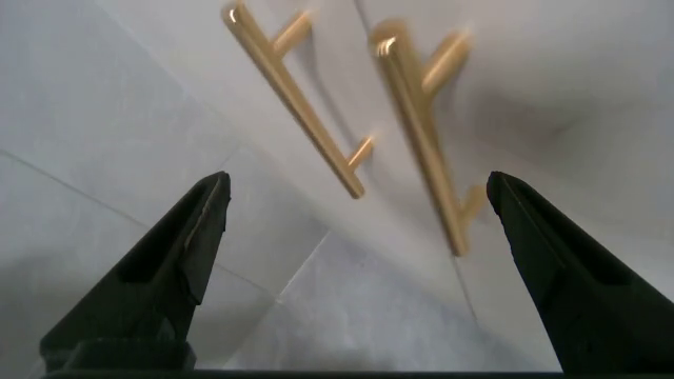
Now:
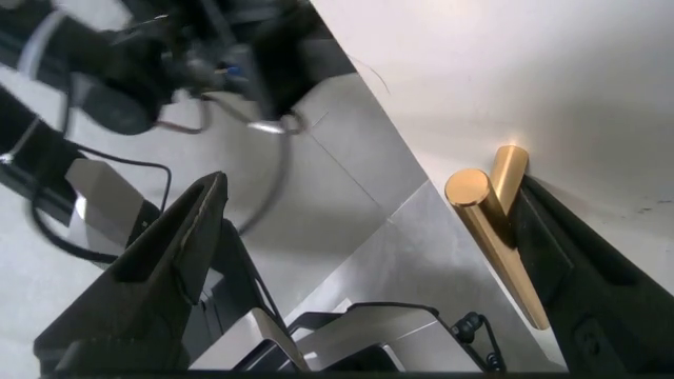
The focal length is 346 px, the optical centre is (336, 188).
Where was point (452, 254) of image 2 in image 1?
[344, 334]
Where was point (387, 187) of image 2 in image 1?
[267, 272]
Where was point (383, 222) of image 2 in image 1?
[272, 305]
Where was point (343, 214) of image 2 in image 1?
[221, 311]
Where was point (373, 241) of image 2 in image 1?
[263, 328]
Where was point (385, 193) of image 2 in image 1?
[267, 278]
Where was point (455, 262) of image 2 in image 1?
[347, 343]
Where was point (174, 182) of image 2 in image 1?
out of view
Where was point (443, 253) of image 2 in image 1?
[335, 333]
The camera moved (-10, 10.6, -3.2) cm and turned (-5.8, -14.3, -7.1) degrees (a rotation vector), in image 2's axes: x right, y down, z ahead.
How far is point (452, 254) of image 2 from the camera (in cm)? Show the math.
Same point in image 1: (344, 334)
Lens distortion: small
With the camera's turn undone = (344, 334) rotated by (5.8, 14.3, 7.1) degrees = (414, 303)
Parallax in y = 303 − 254 = 49 px
Pixels from centre = 303 − 188 = 115 px
Depth = (focal length × move down − pixels from centre × move ahead) / parallax = (346 × 10.6 − 115 × (-3.2)) / 49 = (3667.6 − (-368)) / 49 = 4035.6 / 49 = 82.4 cm
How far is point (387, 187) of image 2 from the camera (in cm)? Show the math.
Same point in image 1: (267, 272)
Lens distortion: small
With the camera's turn undone = (267, 272) rotated by (5.8, 14.3, 7.1) degrees = (347, 231)
Parallax in y = 231 − 187 = 44 px
Pixels from centre = 231 − 188 = 43 px
Depth = (focal length × move down − pixels from centre × move ahead) / parallax = (346 × 10.6 − 43 × (-3.2)) / 44 = (3667.6 − (-137.6)) / 44 = 3805.2 / 44 = 86.5 cm
